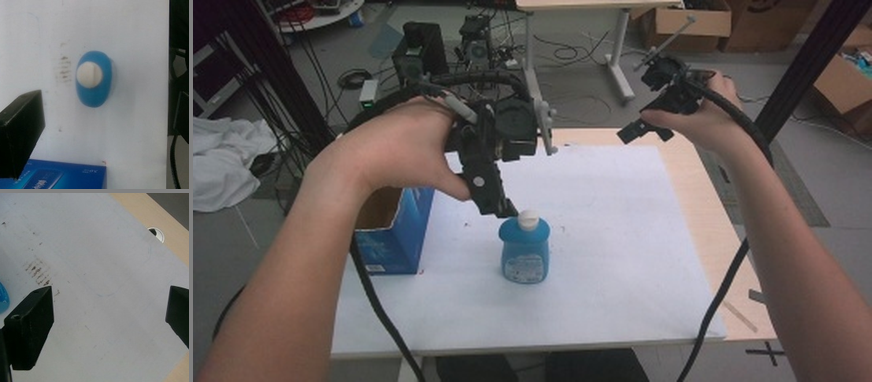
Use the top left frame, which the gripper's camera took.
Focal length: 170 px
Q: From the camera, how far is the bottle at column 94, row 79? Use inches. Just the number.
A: 8.4
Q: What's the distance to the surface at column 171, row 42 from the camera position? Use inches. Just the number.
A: 20.2
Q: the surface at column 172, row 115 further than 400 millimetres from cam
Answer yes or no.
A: yes
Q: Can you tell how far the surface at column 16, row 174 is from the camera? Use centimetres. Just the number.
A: 7.5
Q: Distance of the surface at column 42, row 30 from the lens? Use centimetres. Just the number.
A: 41.8
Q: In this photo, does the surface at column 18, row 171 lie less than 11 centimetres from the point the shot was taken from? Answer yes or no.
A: yes
